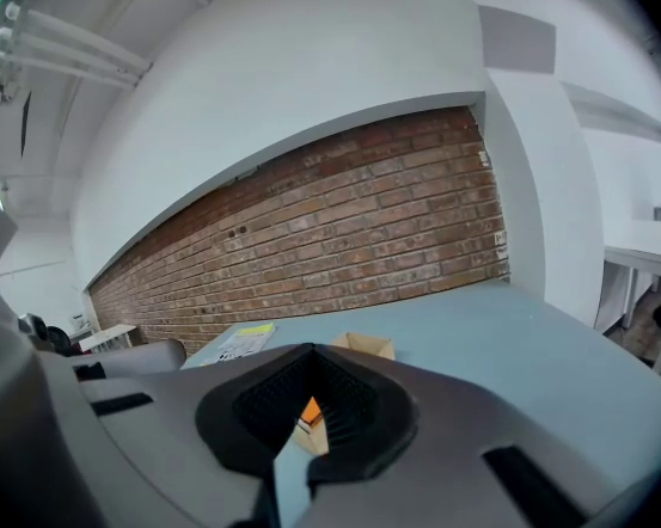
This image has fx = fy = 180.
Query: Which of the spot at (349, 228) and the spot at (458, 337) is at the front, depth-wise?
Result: the spot at (458, 337)
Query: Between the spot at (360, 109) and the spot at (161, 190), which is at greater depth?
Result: the spot at (161, 190)
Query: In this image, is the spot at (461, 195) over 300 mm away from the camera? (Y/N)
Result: Y
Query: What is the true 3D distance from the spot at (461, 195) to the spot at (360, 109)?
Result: 464 mm
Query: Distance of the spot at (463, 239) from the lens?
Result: 596 mm
